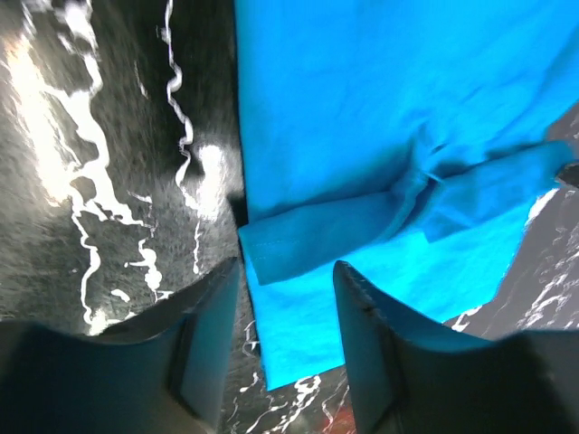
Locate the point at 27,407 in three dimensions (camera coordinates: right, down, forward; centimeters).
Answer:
(-2.7, 1.9, 3.6)

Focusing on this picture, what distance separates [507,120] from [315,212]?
130 millimetres

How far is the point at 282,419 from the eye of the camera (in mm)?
349

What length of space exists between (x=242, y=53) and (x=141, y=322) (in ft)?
0.368

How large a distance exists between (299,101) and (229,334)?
10.5 cm

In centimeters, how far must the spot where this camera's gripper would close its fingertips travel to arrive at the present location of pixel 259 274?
4.9

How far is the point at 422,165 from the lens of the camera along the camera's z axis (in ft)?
0.687

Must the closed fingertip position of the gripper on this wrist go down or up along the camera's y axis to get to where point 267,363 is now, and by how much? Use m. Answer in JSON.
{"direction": "down", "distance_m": 0.085}

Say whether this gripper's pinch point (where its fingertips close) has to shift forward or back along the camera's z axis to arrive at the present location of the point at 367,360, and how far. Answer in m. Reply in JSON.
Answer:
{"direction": "back", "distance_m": 0.064}

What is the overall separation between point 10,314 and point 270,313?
0.140m

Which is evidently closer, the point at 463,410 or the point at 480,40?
the point at 463,410

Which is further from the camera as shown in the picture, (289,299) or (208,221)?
(289,299)

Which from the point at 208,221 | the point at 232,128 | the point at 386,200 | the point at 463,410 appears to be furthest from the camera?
the point at 386,200

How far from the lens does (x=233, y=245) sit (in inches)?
7.89

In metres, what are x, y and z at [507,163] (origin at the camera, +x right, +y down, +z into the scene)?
(0.139, -0.037, 0.224)

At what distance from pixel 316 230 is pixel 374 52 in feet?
0.306

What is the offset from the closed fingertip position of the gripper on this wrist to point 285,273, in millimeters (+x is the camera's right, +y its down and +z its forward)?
(-1, 10, 47)

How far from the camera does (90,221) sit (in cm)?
16.2

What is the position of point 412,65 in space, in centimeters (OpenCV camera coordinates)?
(5.8, -7.4, 16.8)

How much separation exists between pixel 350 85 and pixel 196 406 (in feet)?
0.471

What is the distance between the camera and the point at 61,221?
157 mm

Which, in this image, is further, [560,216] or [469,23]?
[560,216]

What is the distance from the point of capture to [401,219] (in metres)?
0.213

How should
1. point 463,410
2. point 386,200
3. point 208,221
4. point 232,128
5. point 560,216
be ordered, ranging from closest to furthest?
point 463,410, point 232,128, point 208,221, point 386,200, point 560,216

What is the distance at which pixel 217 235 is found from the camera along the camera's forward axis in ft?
0.632

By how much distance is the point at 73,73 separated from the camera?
5.04 inches

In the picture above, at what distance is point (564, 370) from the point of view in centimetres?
3.1
